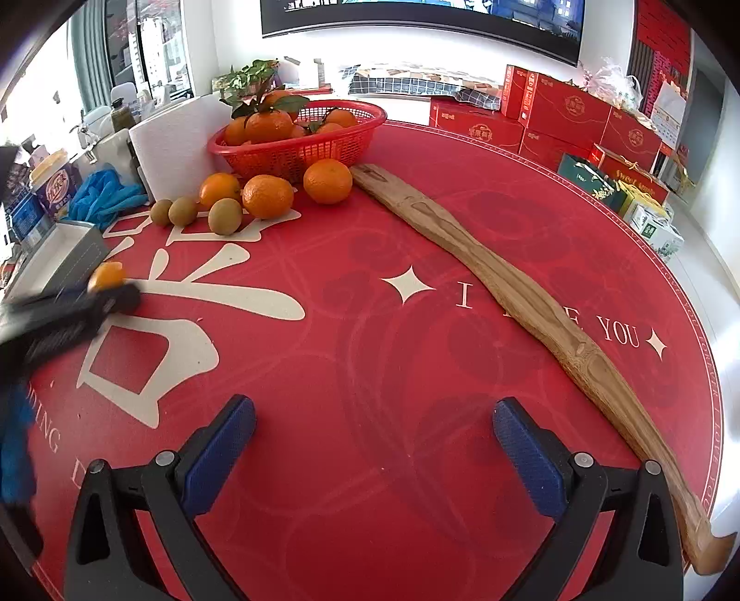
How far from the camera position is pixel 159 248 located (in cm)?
16.0

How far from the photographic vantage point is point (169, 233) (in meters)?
0.17

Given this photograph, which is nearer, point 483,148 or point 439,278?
point 439,278

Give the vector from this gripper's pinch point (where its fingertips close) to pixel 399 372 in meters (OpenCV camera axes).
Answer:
(0.009, -0.015, -0.020)

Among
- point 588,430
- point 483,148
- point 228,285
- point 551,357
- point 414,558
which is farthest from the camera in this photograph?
point 483,148

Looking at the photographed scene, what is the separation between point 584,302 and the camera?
5.16 inches

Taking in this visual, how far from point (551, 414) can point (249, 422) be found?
11.8 cm

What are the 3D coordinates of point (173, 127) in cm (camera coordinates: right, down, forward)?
(-14.8, -14.0, 13.8)

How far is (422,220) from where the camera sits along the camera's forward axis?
0.511 feet

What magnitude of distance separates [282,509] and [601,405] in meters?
0.13

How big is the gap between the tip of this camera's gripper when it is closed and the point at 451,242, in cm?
8.8

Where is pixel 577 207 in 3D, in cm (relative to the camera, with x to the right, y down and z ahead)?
(18.7, -10.0, 19.8)

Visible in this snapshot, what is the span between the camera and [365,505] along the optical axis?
0.08 meters

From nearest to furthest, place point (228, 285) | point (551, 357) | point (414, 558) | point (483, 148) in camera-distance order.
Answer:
point (414, 558), point (551, 357), point (228, 285), point (483, 148)

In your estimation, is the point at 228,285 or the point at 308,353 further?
the point at 228,285

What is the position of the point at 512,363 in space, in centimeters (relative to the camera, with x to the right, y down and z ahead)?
(6.0, 2.0, 11.0)

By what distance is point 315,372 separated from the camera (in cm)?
10.9

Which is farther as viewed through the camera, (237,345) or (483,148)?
(483,148)

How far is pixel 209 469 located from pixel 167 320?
0.314 feet

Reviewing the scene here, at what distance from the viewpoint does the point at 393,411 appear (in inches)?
3.93

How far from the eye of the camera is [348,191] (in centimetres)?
17.0

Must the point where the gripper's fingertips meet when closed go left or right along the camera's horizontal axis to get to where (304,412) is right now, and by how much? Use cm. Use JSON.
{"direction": "left", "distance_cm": 2.6}

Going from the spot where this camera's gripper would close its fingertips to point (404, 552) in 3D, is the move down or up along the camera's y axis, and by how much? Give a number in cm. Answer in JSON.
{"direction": "down", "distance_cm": 4.0}

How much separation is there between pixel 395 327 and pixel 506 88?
4.332 ft

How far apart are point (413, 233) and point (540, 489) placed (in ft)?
0.46

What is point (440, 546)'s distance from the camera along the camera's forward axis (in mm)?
70

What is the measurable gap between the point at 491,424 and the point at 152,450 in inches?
5.48
